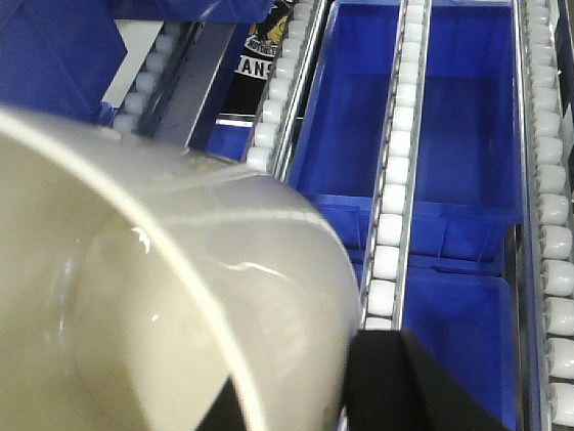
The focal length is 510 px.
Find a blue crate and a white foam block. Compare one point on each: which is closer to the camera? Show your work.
Blue crate: pixel (62, 48), depth: about 52.8 cm
White foam block: pixel (560, 275), depth: about 43.8 cm
Compare the depths: 43.8 < 52.8
Answer: white foam block
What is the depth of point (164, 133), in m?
0.535
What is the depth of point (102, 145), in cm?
8.5
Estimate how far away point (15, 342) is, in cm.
14.3
